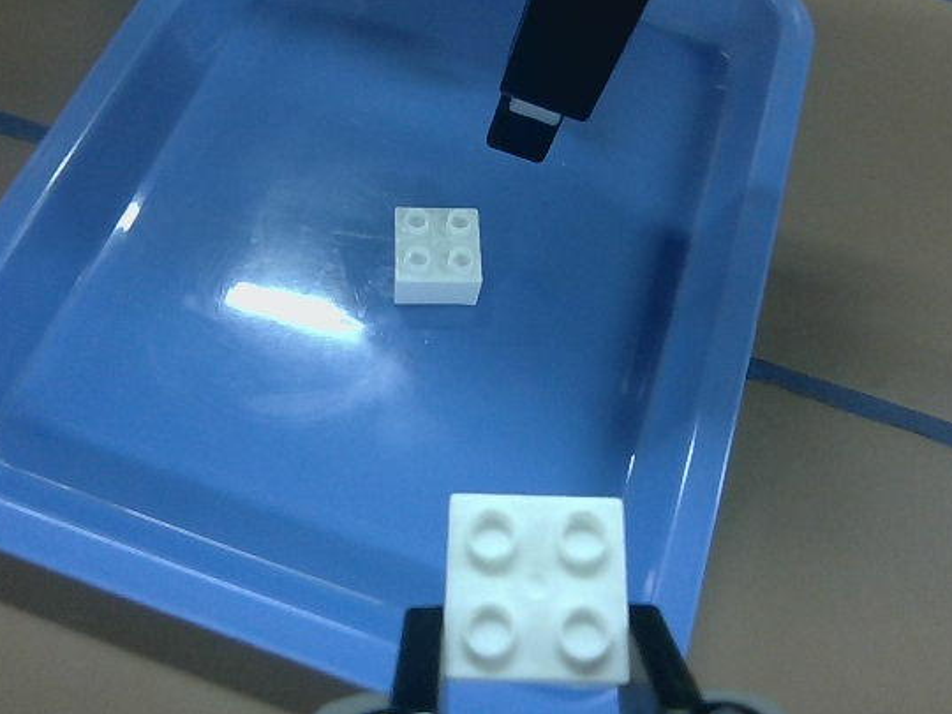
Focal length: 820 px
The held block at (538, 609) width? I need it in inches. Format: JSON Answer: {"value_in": 1.2}
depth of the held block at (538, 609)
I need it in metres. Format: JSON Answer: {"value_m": 0.141}
